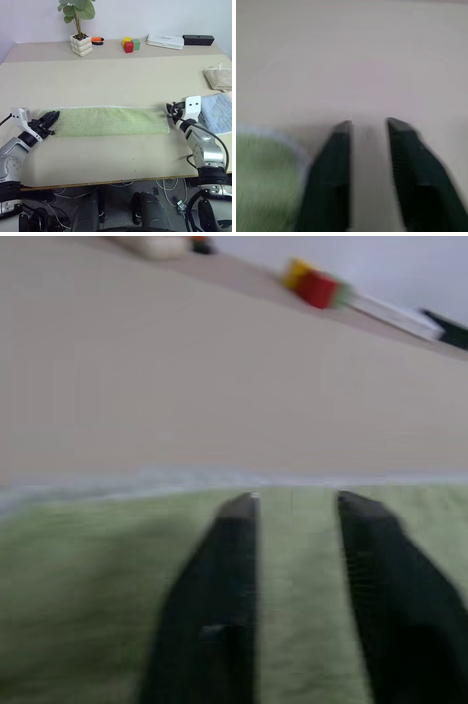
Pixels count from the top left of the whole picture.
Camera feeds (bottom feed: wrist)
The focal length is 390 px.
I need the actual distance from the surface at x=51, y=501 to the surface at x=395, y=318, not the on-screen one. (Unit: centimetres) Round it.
71 cm
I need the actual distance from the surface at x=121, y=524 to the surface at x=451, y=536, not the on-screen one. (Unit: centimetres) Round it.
15 cm
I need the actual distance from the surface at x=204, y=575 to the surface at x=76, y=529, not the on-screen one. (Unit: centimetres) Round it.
5 cm
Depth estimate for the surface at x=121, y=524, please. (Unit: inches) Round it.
4 in
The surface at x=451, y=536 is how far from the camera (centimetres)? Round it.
18 cm
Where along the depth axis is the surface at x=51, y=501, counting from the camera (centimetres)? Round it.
11 cm
